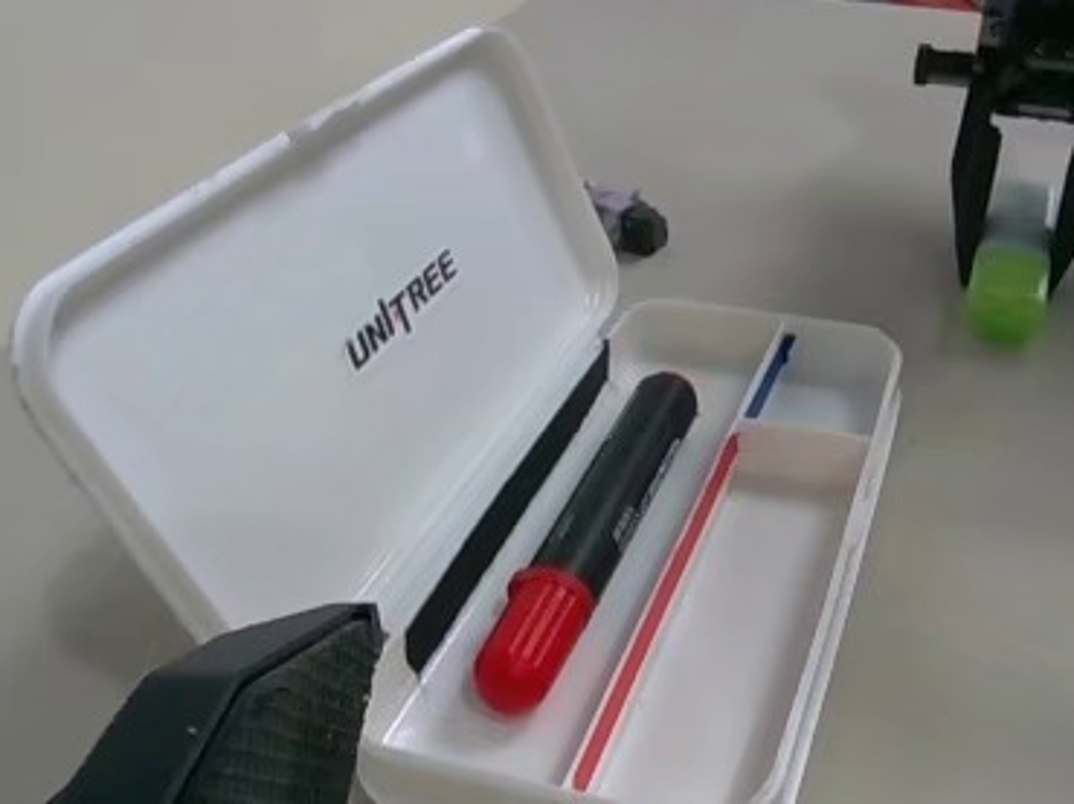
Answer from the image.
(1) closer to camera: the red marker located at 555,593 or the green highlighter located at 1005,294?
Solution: the red marker
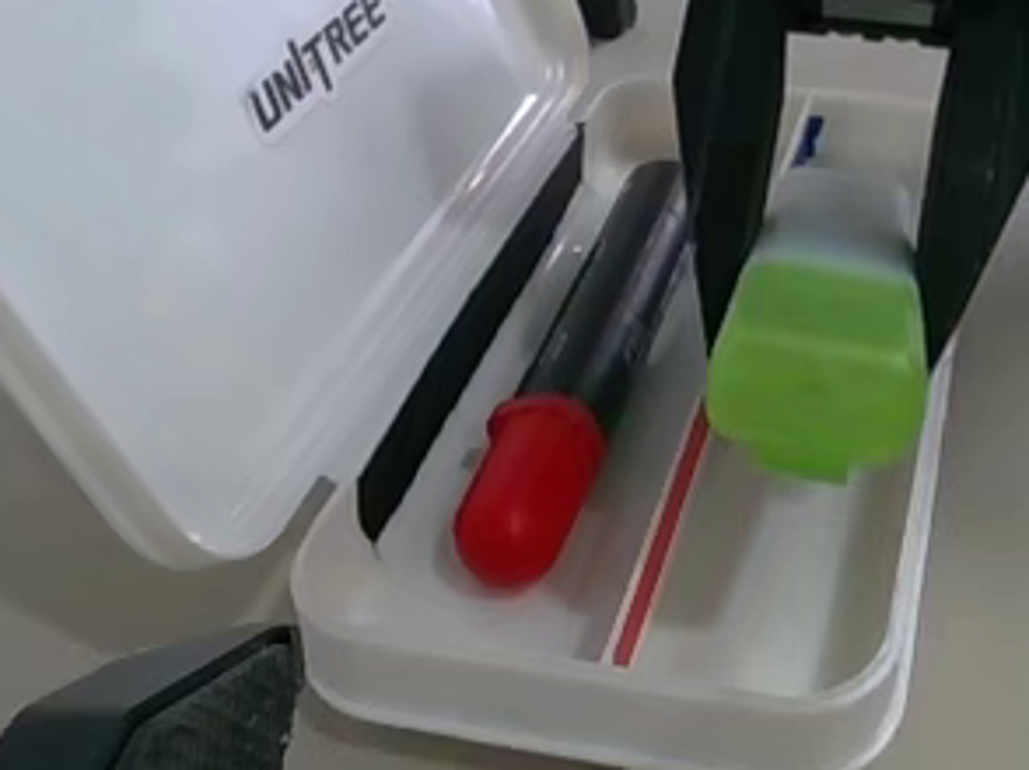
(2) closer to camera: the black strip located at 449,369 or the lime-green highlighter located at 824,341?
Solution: the lime-green highlighter
